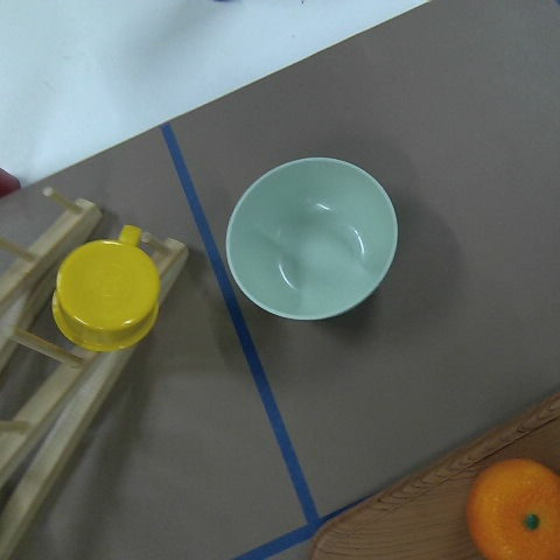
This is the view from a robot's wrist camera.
To put the orange located at (522, 508) on the opposite side of the yellow cup located at (104, 302) in the camera's view, should it be moved right or left?
left
If the image were rotated 180 degrees, which side of the orange located at (522, 508) would the yellow cup located at (104, 302) be on, right or left?
right
Pushing a blind up over this picture from the bottom, which disappears first: the yellow cup located at (104, 302) or the orange located at (522, 508)?
the orange
